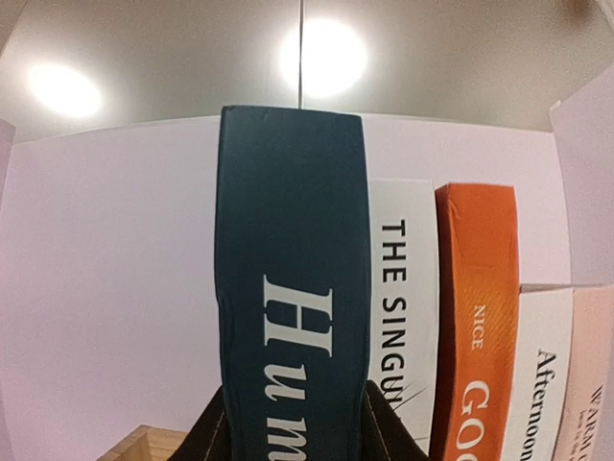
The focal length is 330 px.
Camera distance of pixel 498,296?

Around 130 millimeters.

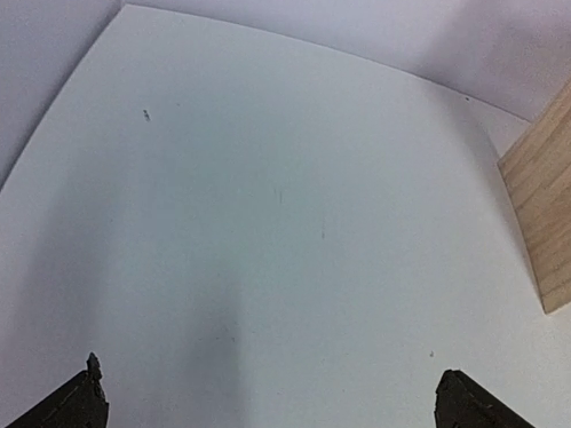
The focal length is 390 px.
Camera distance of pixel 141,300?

Around 234 millimeters.

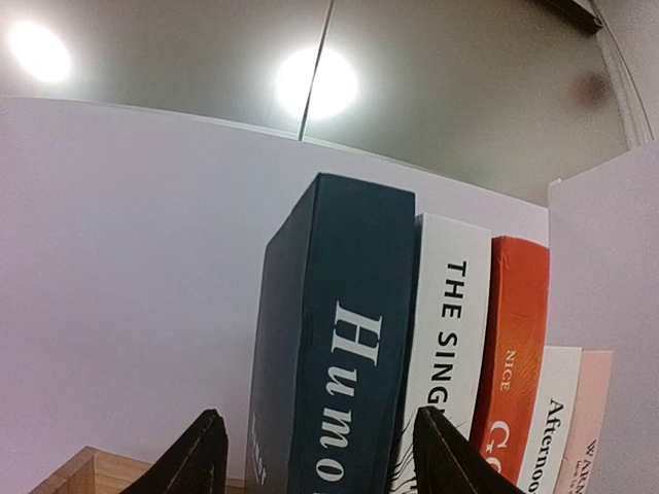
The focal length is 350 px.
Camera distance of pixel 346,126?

Around 612 millimeters.

